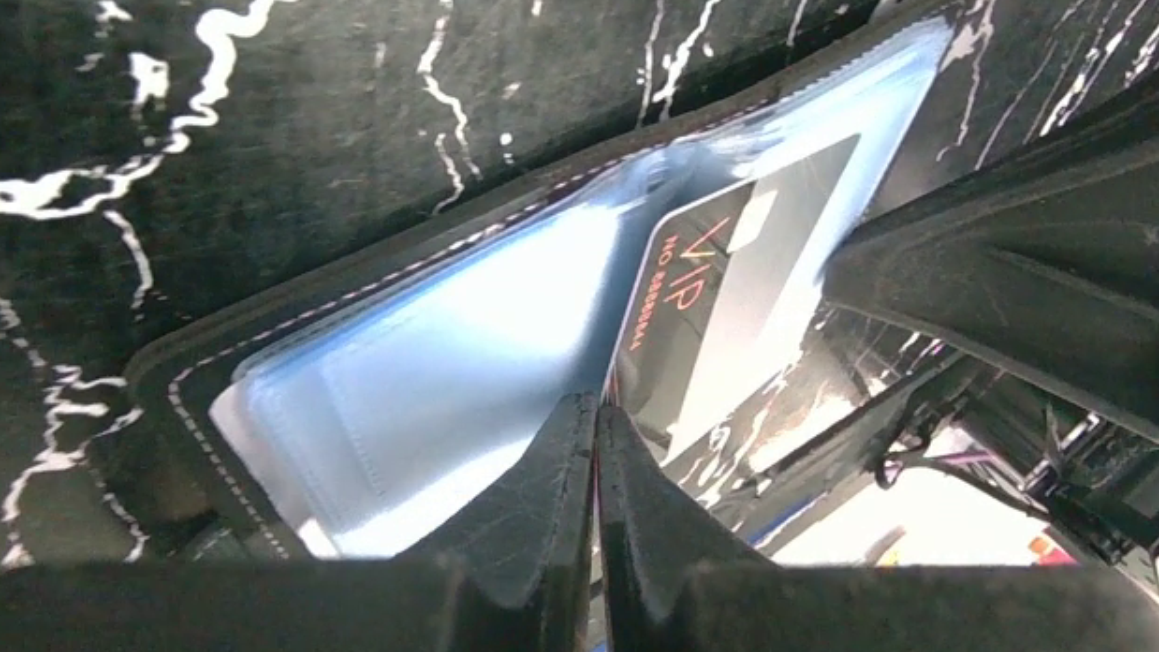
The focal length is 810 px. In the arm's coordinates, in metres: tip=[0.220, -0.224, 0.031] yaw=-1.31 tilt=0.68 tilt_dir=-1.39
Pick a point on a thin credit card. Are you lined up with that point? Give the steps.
Thin credit card: at (704, 338)
Where the gripper would land if it went straight down: (543, 362)
Error right in the image ≈ 0.031 m
Error up in the image ≈ -0.005 m, ignoring height (the point only appears above the landing spot because of the viewpoint)
Image right, in the arm's axes = (cos(yaw), sin(yaw)) = (cos(-1.31), sin(-1.31)) = (0.258, -0.966)
Image up, in the arm's axes = (-sin(yaw), cos(yaw)) = (0.966, 0.258)
Move = error right × image right + error up × image up = 0.031 × (0.258, -0.966) + (-0.005) × (0.966, 0.258) = (0.003, -0.031) m
New position = tip + move = (0.220, -0.224) + (0.003, -0.031) = (0.223, -0.255) m
Distance to move = √(0.003² + (-0.031)²) = 0.031 m
Lined up (within 0.02 m)? 0.031 ≥ 0.02, so no
